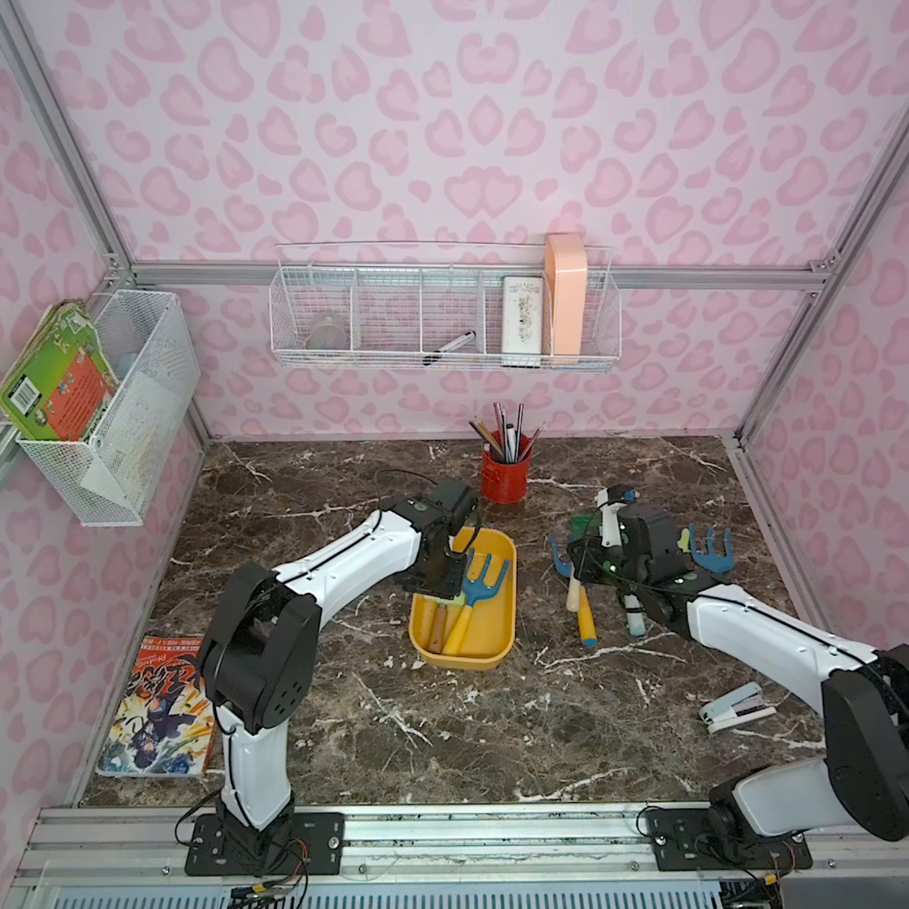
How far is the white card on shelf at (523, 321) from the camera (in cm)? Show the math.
Physical size: about 15.1 cm
Edges: (523, 277), (523, 365)
Size in pixels = 365 - 277 = 88 px
Focal length: about 570 px
Distance from the camera = focal length * physical size / size in pixels = 570 * 15.1 / 88 = 97.8 cm
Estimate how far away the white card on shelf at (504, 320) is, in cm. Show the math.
Physical size: about 14.4 cm
Edges: (503, 364), (504, 277)
Size in pixels = sqrt((504 - 503)^2 + (364 - 277)^2) = 87 px
Distance from the camera = focal length * physical size / size in pixels = 570 * 14.4 / 87 = 94.3 cm
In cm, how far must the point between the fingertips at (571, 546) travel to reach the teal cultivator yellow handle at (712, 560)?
31.4
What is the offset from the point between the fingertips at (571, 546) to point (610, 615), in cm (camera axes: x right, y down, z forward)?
7.7, 12.2, 4.8
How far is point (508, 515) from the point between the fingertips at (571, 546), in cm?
20.9
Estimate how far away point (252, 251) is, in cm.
95.6
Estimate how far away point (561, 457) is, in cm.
120.1
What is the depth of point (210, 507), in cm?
112.6
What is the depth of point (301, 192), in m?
0.887
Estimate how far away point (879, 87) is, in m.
0.784
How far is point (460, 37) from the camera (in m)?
0.747
